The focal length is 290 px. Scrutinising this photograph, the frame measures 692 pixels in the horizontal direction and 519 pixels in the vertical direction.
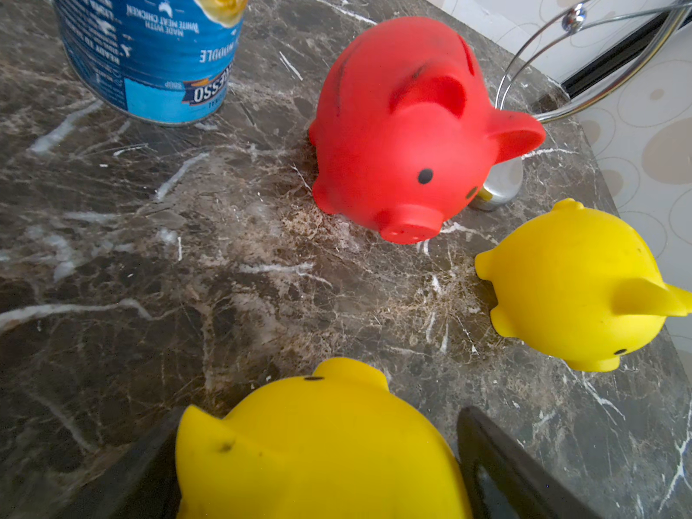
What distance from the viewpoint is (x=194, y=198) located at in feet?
0.520

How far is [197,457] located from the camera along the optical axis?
0.209ft

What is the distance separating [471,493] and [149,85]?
0.202 metres

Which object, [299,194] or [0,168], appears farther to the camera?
[299,194]

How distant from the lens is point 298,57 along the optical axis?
236 mm

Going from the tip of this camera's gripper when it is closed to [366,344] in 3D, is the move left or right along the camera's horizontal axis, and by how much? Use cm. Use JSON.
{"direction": "right", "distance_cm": 2.1}

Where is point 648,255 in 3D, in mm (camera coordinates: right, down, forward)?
(206, -3, 217)

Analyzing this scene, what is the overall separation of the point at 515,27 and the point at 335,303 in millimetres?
596

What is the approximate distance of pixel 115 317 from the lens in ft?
0.407

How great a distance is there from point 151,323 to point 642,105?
862mm

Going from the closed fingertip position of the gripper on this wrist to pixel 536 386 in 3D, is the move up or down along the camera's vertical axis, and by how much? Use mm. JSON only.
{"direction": "down", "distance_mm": 59}

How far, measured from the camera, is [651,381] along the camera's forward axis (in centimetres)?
42.5

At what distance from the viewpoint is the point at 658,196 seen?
1.924 ft

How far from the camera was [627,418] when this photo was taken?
0.360 metres

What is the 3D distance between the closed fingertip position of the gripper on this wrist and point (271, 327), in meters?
0.078

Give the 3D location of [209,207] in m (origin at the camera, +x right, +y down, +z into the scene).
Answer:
(-0.079, -0.028, 0.162)

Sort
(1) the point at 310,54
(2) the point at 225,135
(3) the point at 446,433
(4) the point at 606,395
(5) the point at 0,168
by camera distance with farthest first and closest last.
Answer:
(4) the point at 606,395 → (1) the point at 310,54 → (3) the point at 446,433 → (2) the point at 225,135 → (5) the point at 0,168

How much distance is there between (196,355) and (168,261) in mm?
47

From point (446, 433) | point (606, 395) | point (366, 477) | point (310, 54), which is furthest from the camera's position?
point (606, 395)

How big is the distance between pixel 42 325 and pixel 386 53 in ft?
0.629

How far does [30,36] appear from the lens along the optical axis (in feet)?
0.443

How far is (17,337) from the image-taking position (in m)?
0.105

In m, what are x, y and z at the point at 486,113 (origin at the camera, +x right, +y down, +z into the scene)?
(0.068, -0.067, 0.149)

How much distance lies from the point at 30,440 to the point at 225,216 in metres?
0.120

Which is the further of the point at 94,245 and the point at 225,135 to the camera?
the point at 225,135

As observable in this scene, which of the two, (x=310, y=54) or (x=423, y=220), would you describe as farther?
(x=310, y=54)

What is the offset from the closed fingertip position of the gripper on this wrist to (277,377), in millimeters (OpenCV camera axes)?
(-30, 10, 62)
